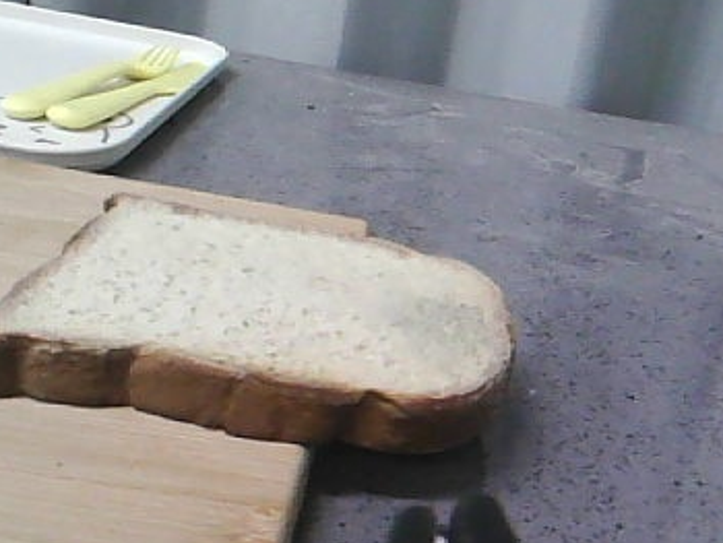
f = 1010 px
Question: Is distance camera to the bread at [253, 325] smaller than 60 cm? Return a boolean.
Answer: True

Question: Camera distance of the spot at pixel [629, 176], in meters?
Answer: 0.589 m.

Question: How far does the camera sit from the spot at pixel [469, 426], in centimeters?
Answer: 27.0 cm.

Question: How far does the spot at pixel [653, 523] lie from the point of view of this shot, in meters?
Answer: 0.274 m.

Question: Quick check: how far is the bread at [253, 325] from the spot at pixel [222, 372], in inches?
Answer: 1.1 in.

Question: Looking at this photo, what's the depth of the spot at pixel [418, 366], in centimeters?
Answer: 27.5 cm.

